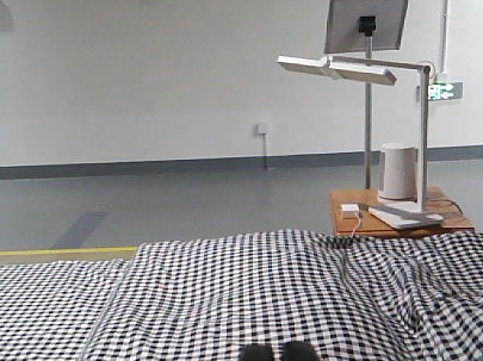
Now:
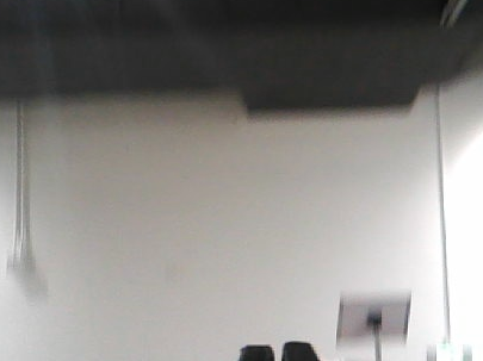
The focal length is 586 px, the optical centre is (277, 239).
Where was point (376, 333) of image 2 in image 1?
[367, 37]
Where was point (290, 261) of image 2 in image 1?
out of view
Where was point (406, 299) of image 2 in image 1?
out of view
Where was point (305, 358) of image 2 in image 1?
on the gripper
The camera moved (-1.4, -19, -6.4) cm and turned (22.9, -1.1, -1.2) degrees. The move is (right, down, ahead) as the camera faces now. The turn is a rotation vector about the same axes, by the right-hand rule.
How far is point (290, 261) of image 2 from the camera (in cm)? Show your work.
In image 1: out of view, so can't triangulate
Estimated depth ≈ 452.8 cm
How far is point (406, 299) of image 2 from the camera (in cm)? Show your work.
In image 1: out of view, so can't triangulate
Estimated depth ≈ 210.6 cm
